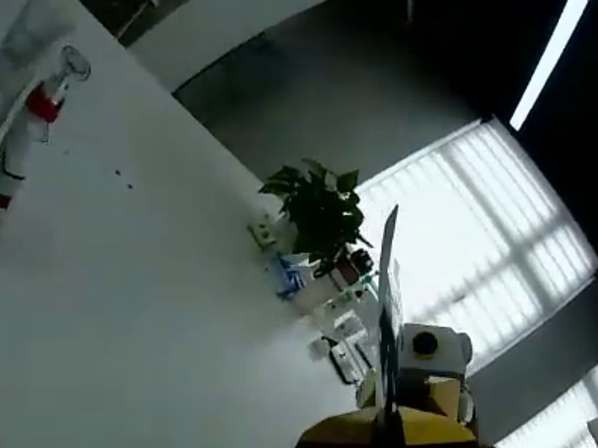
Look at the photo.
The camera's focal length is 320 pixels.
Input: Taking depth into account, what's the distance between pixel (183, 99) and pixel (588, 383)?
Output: around 479.0 cm
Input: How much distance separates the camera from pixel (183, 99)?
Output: around 323.5 cm
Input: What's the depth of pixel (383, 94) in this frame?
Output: around 266.3 cm
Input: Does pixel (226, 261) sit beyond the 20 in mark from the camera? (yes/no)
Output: yes
